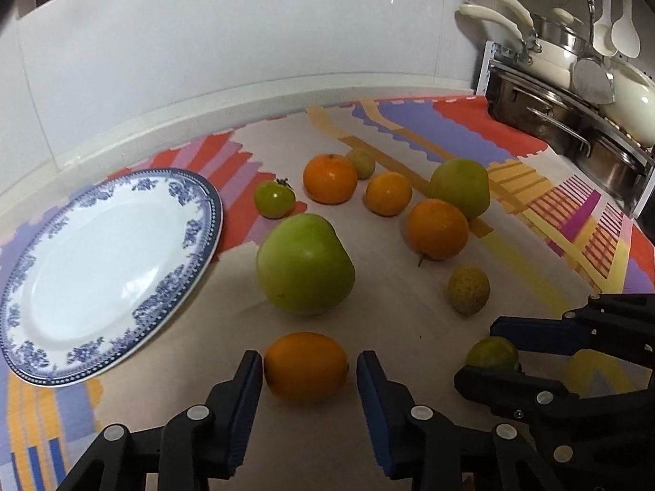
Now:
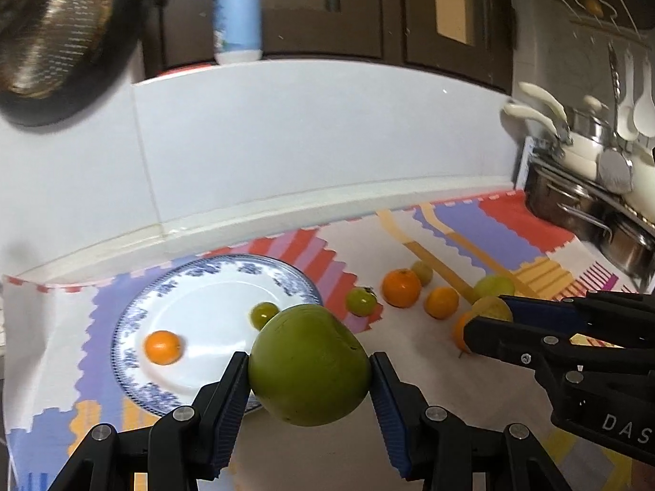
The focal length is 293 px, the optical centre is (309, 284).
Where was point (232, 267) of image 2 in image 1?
[126, 188]
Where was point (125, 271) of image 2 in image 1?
[24, 221]
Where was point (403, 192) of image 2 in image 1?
[339, 87]
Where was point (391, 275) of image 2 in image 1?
[314, 161]
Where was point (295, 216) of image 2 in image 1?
[203, 120]
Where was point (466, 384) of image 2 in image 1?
[432, 304]
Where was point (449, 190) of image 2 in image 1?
[396, 87]
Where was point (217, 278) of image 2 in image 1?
[109, 203]
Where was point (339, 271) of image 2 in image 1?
[253, 171]
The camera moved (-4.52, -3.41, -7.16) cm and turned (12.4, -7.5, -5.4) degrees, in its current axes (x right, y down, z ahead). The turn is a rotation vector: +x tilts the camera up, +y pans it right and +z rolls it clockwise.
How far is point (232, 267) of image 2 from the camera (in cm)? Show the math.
In image 1: (126, 188)
Lens distortion: too large to triangulate
Estimated depth ≈ 34.1 cm
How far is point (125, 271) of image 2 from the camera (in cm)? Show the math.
In image 1: (24, 221)
Lens distortion: too large to triangulate
Estimated depth ≈ 33.8 cm
